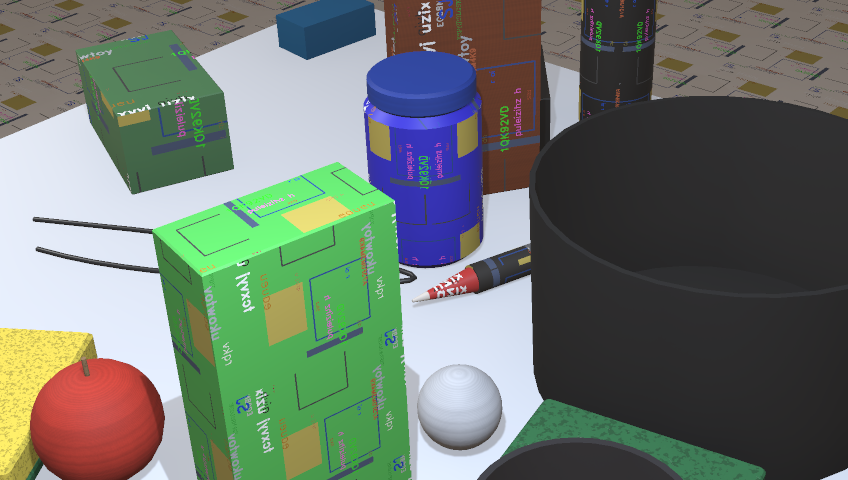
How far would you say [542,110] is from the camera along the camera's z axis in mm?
873

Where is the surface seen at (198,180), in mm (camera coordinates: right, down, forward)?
(-160, -42, 879)

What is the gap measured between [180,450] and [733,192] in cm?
34.6

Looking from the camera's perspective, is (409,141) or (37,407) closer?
(37,407)

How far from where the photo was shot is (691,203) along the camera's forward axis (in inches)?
28.87

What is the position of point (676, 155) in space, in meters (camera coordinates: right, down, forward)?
(0.146, -0.049, 0.717)

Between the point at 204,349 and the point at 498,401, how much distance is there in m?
0.193

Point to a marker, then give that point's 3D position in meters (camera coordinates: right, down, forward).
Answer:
(484, 275), at (0.036, 0.021, 0.736)

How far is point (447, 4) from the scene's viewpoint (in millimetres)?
766

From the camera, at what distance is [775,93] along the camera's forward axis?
261.4 cm

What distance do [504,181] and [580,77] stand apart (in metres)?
0.117

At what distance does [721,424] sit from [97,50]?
1.861 feet

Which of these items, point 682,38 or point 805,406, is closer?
point 805,406

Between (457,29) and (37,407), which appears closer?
(37,407)

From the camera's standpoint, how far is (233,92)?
1.001m

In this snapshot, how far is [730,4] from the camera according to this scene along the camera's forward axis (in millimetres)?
3041

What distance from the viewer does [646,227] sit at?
0.738 m

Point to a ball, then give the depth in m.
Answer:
(459, 407), 0.603 m

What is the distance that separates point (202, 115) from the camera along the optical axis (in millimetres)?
859
